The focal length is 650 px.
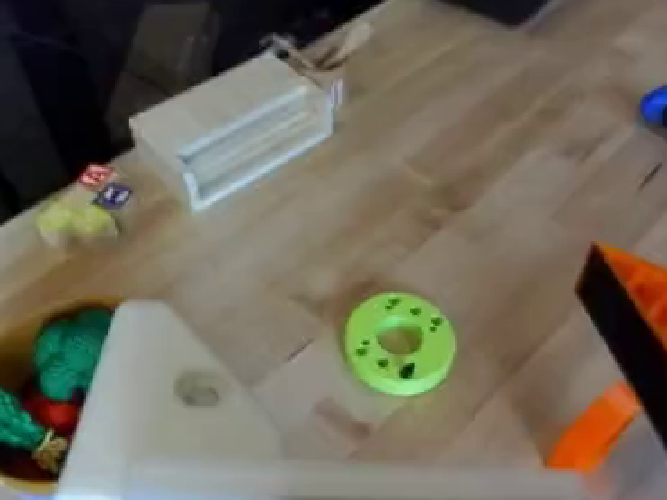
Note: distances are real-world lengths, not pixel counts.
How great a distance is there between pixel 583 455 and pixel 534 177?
12.92 inches

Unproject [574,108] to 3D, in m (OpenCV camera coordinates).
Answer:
(0.277, -0.163, 0.776)

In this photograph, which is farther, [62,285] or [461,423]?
[62,285]

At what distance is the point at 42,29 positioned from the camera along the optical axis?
1.529 meters

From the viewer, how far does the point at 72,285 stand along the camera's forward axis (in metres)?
0.612

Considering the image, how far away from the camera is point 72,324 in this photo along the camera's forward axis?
45.5 cm

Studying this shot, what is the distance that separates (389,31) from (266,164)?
0.308 m

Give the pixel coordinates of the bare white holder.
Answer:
[162,432]

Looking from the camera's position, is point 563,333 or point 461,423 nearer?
point 461,423

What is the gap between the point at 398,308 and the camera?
0.569m

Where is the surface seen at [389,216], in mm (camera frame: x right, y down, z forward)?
(55, -34, 665)

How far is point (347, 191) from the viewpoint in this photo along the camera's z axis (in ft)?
2.264

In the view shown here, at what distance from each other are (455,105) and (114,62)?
5.829 feet

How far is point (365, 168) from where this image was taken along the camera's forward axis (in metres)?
0.712

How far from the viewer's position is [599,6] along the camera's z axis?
0.921 meters

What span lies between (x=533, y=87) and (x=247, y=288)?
440 mm

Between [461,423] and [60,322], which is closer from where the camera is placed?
[60,322]

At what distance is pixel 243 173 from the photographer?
0.695m
